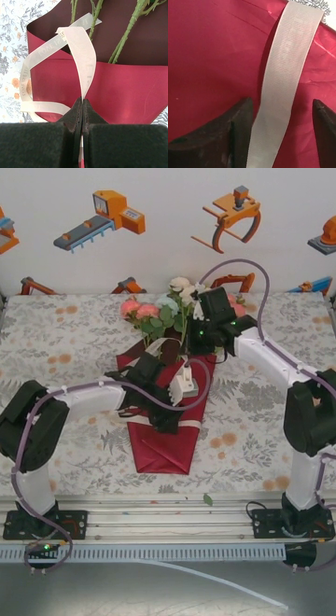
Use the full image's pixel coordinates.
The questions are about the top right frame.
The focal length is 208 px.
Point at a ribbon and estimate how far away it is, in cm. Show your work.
Position in the image: (287, 65)
Edge pixels: (260, 99), (291, 109)
Apparent size = sqrt((291 - 260)^2 + (109 - 99)^2) = 33 px
Real size: about 2.2 cm
Depth = focal length * real size / apparent size = 208 * 2.2 / 33 = 13.9 cm
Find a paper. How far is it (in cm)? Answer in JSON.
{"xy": [192, 44], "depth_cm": 12.6}
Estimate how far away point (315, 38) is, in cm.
14.3
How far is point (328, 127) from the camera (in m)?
0.092
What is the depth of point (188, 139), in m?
0.078
